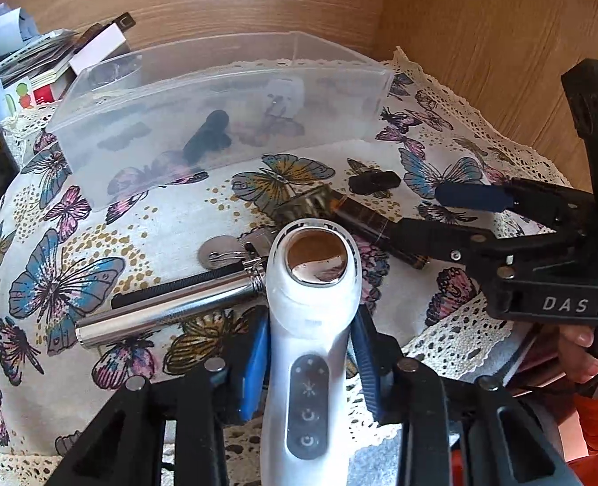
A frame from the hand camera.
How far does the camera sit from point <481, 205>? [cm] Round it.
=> Around 16 cm
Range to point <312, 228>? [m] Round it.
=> Around 0.11 m
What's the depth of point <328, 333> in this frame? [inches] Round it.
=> Around 4 in
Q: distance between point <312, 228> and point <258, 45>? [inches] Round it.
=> Around 11 in
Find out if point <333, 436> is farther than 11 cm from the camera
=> No
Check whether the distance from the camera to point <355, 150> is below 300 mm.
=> Yes
